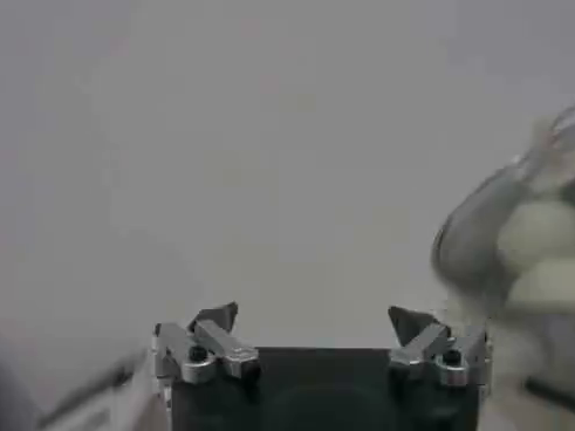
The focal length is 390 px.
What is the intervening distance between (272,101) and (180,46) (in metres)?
0.135

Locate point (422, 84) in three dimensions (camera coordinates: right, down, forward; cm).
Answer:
(17.6, -17.1, 50.0)

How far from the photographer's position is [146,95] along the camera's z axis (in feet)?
1.648

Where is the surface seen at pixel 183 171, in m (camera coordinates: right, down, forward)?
(-0.138, -0.058, 0.514)

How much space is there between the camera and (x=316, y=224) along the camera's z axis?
1.710ft

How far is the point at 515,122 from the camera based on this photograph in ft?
1.650

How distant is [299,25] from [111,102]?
0.858ft

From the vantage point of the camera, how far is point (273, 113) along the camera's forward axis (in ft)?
1.659

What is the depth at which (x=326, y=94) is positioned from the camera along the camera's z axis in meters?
0.503

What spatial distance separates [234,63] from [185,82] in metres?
0.068

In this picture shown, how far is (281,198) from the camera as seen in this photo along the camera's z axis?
0.518 meters

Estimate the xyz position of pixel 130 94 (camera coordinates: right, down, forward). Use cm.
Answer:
(-20.3, -15.7, 50.2)

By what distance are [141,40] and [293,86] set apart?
0.664 feet

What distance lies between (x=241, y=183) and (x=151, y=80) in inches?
6.90

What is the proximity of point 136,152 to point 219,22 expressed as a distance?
0.199 metres

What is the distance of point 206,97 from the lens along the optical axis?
0.503 metres

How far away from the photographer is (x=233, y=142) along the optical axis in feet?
1.672

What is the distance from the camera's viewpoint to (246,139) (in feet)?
1.671
